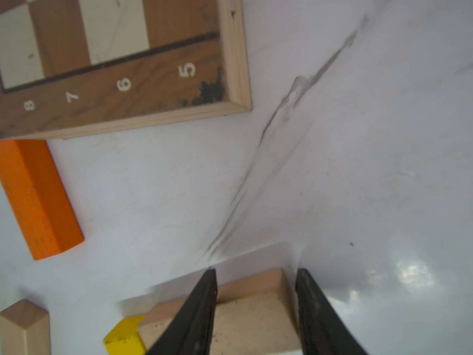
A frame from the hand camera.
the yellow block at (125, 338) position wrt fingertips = left: 73 millimetres / down: 41 millimetres / back: 3 millimetres
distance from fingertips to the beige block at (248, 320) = 14 millimetres
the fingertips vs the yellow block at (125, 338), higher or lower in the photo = higher
